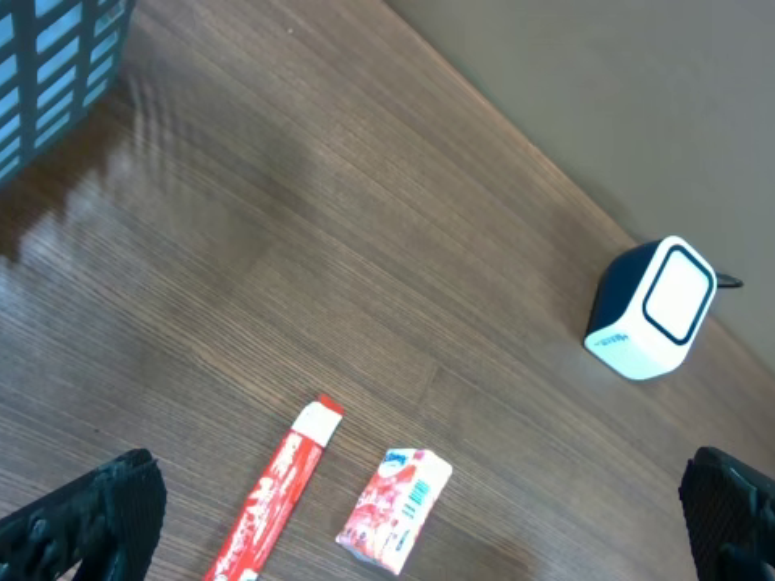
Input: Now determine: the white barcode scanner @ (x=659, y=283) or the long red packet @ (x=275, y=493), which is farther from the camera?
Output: Probably the white barcode scanner.
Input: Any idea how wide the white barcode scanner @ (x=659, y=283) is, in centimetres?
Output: Looks like 10.6 centimetres.
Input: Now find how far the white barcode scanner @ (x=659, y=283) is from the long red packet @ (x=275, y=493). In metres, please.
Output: Looks like 0.380 metres.
